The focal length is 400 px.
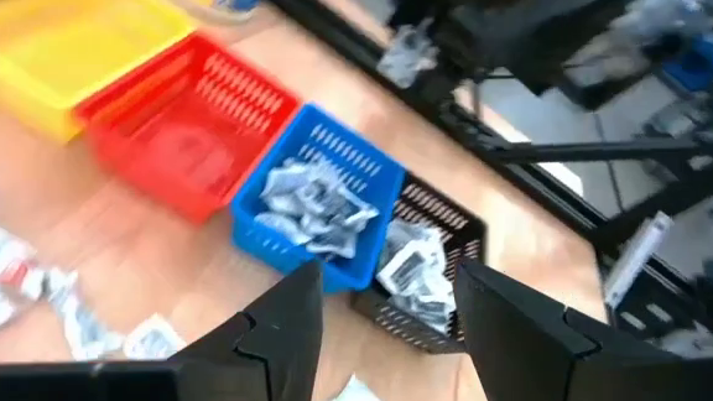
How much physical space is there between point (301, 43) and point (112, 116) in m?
0.303

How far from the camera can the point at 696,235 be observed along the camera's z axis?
10.812ft

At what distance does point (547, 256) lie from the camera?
21.56 inches

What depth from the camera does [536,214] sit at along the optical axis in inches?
23.53

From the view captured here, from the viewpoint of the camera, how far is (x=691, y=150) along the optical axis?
509 mm

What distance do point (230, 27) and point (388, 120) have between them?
22.3cm

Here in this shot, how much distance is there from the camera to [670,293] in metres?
0.649

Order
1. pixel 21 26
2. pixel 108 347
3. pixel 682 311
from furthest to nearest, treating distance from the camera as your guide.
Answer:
pixel 682 311 > pixel 21 26 > pixel 108 347

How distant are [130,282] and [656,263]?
0.779 m

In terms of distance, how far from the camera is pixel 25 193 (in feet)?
0.838

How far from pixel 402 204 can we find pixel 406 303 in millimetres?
111

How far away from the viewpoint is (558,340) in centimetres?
6.2

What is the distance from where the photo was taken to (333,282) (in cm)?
29.0

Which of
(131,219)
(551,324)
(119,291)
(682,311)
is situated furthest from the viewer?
(682,311)

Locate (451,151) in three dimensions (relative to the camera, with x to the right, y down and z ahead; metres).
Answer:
(0.133, -0.069, 0.569)

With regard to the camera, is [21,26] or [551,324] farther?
[21,26]

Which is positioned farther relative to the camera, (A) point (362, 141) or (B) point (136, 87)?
(A) point (362, 141)

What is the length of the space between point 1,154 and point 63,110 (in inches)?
2.50

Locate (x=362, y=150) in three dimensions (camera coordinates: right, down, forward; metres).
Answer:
(0.005, -0.048, 0.385)

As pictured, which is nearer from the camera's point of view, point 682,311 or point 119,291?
point 119,291

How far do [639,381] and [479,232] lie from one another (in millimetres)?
376

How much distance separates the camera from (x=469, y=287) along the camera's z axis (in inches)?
3.68

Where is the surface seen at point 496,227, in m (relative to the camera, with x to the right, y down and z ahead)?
(0.182, 0.035, 0.524)
